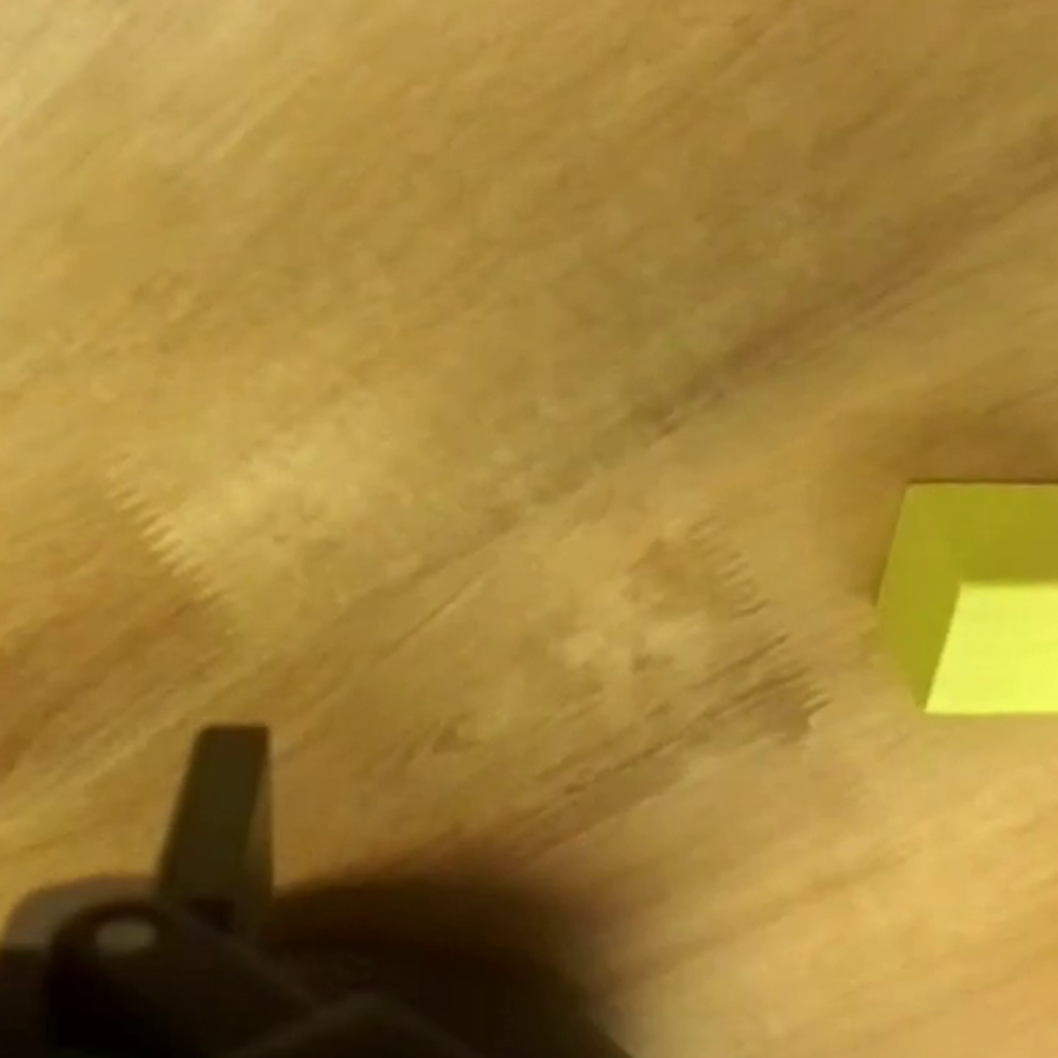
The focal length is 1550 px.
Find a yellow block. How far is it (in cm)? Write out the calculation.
Location: (1010, 603)
Edge pixels: (1012, 486), (1012, 713)
Span in the image = 713 - 486 = 227 px
Physical span ≈ 4.2 cm
Depth = focal length * physical span / span in the image = 1550 * 4.2 / 227 = 28.7 cm
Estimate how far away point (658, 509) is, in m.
0.285
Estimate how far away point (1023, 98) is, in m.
0.251
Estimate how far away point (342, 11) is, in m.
0.235
